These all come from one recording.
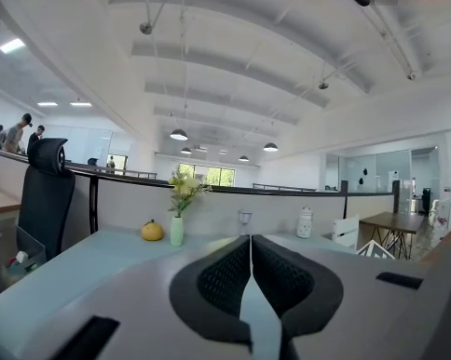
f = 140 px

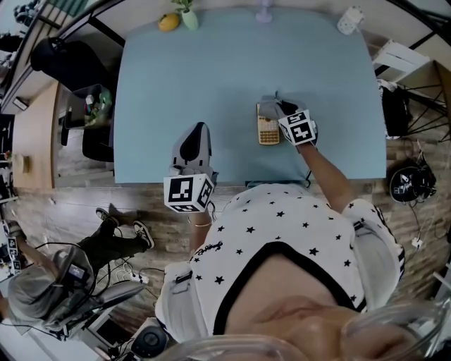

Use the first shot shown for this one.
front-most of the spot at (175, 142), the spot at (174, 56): spot at (174, 56)
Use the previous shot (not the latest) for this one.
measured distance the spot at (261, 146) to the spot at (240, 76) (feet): 12.6
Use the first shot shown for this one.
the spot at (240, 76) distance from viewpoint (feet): 9.2
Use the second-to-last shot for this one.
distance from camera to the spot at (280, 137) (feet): 18.8
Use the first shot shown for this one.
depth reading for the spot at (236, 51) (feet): 7.4
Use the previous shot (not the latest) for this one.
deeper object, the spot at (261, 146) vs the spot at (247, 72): spot at (261, 146)
